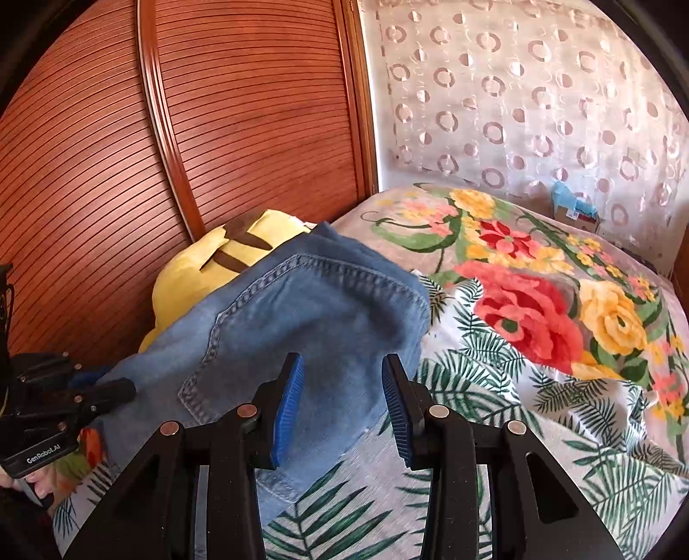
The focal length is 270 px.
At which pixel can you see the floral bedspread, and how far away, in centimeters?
(538, 345), 42.4 centimeters

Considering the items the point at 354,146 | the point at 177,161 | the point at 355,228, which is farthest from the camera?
the point at 354,146

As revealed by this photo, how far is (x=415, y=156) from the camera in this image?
156.9 centimetres

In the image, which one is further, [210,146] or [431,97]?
[431,97]

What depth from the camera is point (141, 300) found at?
1.601ft

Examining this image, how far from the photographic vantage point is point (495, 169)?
128.1 cm

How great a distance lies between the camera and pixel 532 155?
1074mm

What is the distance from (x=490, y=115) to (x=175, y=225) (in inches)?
63.35

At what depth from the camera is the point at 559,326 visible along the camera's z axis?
1.450 feet

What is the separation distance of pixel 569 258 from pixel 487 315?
1.424 ft

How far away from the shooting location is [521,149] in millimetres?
1101

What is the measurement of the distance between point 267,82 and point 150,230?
471 mm

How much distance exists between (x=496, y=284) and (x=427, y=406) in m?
0.595

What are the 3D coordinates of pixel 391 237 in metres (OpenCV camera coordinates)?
(0.124, -0.151, 0.671)

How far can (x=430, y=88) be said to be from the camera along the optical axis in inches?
47.25

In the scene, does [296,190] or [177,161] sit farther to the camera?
[296,190]

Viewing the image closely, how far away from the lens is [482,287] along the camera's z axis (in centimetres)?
55.0

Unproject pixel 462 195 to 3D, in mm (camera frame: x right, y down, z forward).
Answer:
(450, -377, 887)
